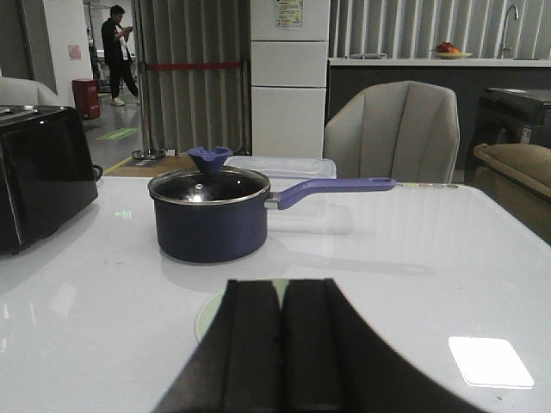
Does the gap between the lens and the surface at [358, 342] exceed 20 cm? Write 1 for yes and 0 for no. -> 0
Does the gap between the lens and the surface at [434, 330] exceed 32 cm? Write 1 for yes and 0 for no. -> 1
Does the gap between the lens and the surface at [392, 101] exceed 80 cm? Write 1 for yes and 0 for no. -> 1
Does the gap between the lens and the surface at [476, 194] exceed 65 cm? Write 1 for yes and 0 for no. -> 1
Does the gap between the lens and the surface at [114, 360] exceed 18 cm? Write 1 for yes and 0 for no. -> 1
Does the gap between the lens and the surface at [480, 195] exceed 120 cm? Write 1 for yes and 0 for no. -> 0
